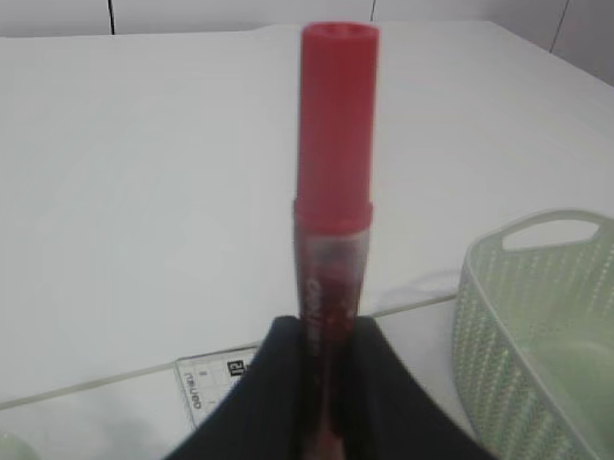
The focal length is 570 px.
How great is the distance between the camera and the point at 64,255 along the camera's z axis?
42.2cm

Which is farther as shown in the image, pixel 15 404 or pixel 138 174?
pixel 138 174

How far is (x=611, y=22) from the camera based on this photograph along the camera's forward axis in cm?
109.0

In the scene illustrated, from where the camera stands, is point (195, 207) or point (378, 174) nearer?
point (195, 207)

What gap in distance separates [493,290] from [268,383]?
28.5 cm

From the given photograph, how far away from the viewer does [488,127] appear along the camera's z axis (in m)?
0.650

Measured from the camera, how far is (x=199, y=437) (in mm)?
78

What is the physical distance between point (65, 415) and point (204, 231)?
0.177 m

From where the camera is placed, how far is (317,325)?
0.106 metres

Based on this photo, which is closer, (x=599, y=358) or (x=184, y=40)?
(x=599, y=358)

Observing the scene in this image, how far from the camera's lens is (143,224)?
0.459 metres

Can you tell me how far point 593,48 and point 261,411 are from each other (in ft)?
4.082

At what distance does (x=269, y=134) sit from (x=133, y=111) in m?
0.150

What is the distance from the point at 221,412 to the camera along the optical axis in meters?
0.084

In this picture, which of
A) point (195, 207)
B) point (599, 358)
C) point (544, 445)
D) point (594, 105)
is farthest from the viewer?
point (594, 105)

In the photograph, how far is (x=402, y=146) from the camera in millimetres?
598

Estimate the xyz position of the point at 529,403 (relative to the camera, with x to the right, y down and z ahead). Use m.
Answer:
(0.097, 0.076, 0.255)

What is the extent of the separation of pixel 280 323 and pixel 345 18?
0.871m

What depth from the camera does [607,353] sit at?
1.260 feet

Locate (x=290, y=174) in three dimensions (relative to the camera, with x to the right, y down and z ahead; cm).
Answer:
(-1.5, -5.3, 53.7)

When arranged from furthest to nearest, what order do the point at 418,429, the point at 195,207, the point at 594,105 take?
the point at 594,105, the point at 195,207, the point at 418,429

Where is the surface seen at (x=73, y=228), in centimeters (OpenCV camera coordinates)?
(-17.9, -0.1, 44.7)

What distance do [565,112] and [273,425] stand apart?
71.8cm
